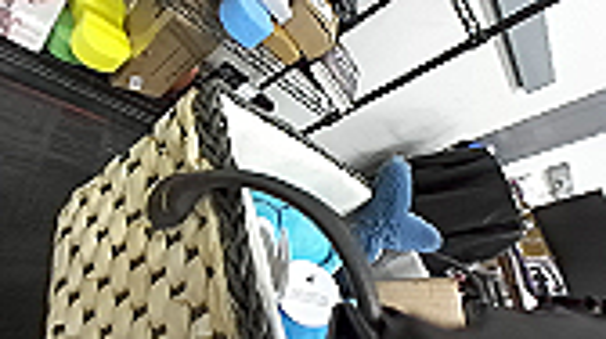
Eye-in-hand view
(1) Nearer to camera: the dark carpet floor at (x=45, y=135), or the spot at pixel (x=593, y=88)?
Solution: The dark carpet floor at (x=45, y=135).
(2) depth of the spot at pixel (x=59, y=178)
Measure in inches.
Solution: Roughly 35.3 in from the viewpoint.
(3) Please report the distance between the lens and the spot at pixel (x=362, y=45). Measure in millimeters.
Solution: 1288 mm from the camera.
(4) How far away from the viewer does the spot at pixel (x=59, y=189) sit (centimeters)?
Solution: 88.9 cm or so.
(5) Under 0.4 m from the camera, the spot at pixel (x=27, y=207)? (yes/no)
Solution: no
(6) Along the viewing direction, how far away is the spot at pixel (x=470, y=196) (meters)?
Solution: Roughly 1.496 m from the viewpoint.
